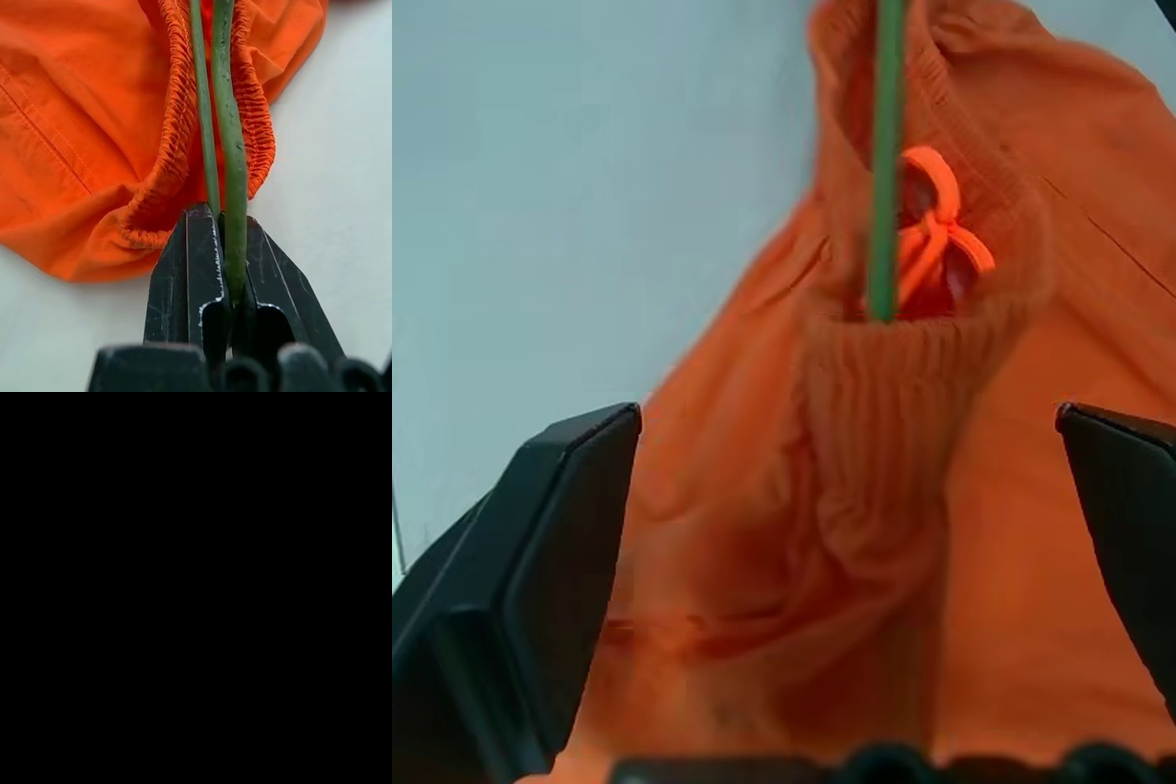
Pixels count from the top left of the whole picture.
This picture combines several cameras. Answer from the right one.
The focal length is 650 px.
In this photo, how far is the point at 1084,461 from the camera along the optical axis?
0.325 feet

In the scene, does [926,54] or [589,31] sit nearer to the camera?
[926,54]

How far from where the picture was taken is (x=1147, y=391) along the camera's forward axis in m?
0.217

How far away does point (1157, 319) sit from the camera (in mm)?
216

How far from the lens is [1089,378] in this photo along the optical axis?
0.222 m

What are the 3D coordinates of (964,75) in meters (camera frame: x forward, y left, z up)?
(0.252, -0.071, 0.124)

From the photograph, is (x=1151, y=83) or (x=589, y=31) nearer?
(x=1151, y=83)

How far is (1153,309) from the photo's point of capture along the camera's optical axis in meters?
0.218

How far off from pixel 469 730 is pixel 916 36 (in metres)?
0.242

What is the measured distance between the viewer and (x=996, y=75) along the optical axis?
248 millimetres

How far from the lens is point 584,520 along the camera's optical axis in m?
0.078

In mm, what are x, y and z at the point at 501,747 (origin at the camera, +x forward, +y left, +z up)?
(67, 29, -37)

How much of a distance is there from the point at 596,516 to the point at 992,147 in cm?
18.8

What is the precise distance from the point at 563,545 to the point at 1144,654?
0.073m

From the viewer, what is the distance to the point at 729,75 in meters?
0.298

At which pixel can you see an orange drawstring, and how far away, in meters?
[930, 229], 0.206 meters

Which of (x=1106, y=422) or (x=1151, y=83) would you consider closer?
(x=1106, y=422)

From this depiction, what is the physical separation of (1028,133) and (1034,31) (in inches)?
1.51
